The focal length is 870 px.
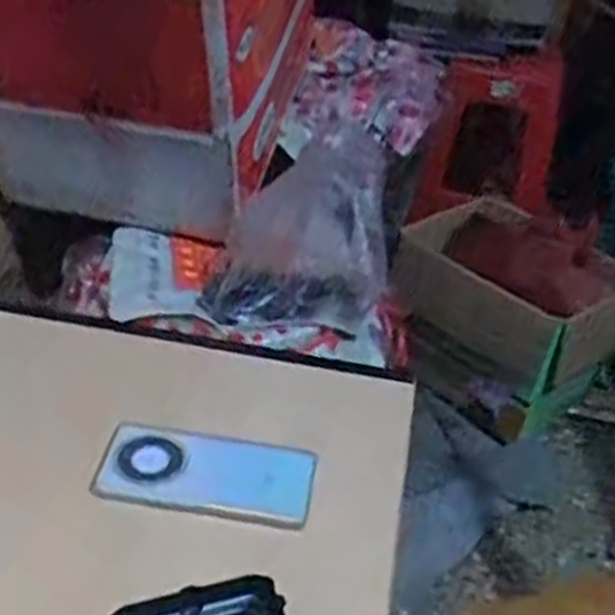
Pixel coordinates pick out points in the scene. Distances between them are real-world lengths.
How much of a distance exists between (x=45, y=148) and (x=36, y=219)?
0.409 ft

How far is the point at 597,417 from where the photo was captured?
1878mm

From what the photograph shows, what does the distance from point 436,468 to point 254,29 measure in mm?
983

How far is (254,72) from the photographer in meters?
1.114

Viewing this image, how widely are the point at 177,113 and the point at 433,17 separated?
1591 millimetres

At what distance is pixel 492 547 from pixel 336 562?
2.578ft

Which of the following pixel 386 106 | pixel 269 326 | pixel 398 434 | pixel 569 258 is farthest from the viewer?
pixel 569 258

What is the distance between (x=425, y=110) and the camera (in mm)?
1574

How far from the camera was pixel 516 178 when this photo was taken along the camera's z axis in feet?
6.615

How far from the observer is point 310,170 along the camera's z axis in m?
1.091

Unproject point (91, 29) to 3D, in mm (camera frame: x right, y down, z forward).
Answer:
(-260, -333, 1049)

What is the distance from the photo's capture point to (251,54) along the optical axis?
109.0 centimetres

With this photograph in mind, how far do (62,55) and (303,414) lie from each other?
58.2cm

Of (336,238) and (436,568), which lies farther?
(436,568)

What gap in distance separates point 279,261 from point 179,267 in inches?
5.67

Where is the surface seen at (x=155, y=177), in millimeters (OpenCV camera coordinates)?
(-212, -181, 1211)

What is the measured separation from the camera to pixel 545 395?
1.834 meters

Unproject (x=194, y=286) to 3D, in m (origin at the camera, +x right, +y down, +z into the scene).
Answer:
(-0.155, -0.029, 1.189)

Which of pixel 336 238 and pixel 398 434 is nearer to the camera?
pixel 398 434

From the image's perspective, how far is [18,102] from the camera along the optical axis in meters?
1.165

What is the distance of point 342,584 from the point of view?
2.852 ft

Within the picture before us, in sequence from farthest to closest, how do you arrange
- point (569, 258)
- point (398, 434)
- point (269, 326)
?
point (569, 258) > point (269, 326) > point (398, 434)

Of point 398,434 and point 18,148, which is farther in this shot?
point 18,148
